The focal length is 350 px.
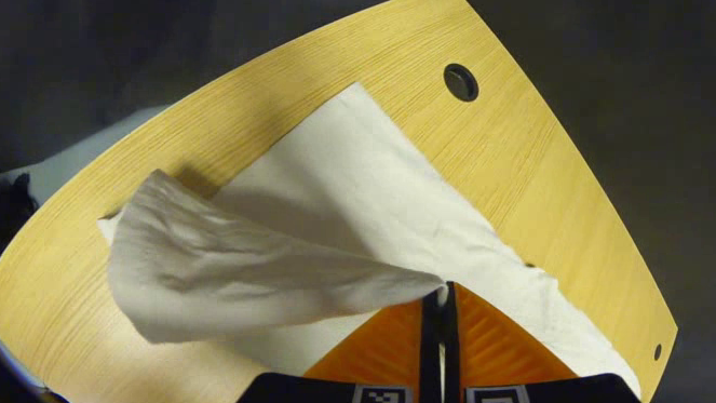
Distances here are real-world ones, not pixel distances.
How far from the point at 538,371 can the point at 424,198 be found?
0.26 metres

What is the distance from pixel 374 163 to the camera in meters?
0.32

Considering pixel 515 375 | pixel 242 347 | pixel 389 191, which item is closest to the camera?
pixel 515 375

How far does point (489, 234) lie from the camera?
0.35 metres

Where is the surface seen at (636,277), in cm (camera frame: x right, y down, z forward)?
(50.0, 19.0, 48.0)

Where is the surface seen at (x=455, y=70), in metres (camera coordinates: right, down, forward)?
(0.117, -0.185, 0.390)

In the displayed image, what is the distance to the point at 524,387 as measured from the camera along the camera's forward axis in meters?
0.07

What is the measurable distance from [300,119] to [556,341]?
15.94 inches

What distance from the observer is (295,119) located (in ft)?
0.98

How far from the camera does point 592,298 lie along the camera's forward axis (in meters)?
0.41

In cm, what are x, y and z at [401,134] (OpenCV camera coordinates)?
(4.3, -7.7, 34.1)

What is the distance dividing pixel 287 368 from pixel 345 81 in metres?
0.30

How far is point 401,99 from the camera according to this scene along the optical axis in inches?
13.80

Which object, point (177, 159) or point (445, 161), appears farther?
point (445, 161)

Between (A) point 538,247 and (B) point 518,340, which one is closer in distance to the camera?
(B) point 518,340

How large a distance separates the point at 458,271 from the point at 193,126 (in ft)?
0.92

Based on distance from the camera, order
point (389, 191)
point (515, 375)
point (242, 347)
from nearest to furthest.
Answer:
point (515, 375) → point (242, 347) → point (389, 191)

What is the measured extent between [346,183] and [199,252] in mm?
148

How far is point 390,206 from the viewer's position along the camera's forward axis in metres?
0.32

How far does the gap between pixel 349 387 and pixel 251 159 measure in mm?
235

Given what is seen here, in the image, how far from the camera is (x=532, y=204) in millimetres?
395

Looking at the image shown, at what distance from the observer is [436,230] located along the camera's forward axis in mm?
327
